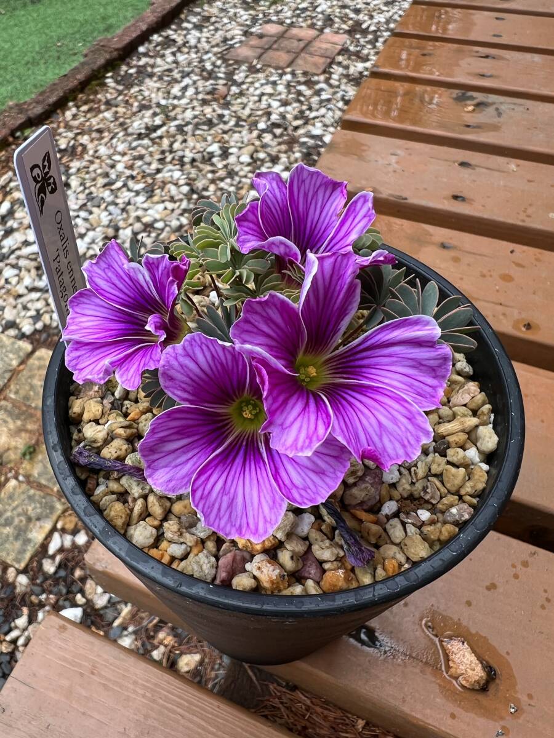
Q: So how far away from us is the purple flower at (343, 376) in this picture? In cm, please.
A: About 16.2 centimetres from the camera.
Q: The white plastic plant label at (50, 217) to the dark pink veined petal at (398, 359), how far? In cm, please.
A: It comes to 10.5 centimetres.
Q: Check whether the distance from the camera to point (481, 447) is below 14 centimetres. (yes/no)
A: No.
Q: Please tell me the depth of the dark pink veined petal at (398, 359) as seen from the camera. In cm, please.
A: Looks like 15.5 centimetres.
